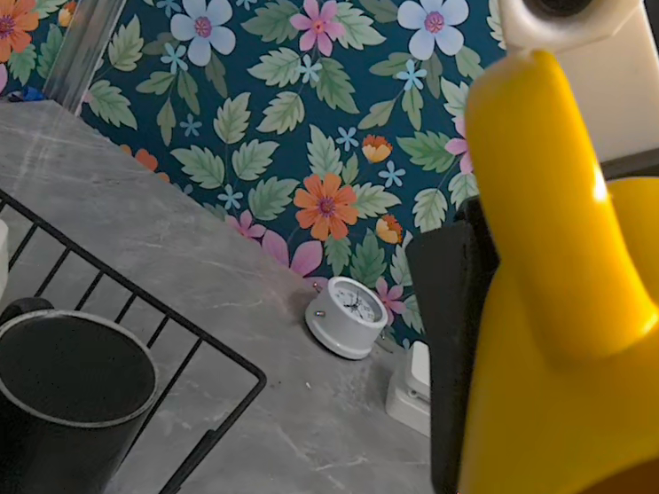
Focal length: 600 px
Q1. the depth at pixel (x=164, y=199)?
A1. 0.776 metres

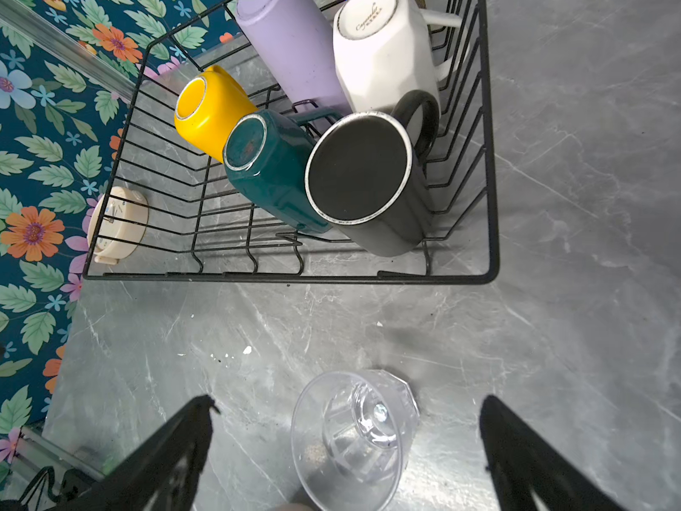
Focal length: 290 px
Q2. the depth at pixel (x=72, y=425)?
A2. 0.502 metres

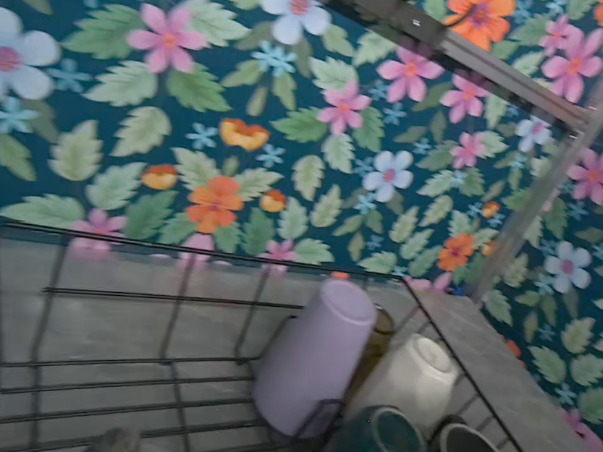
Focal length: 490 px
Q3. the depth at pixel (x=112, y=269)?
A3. 0.616 metres

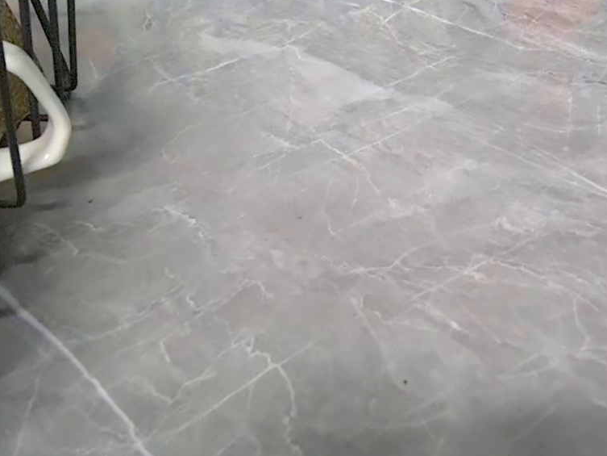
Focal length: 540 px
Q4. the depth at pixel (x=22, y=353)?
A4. 0.214 metres

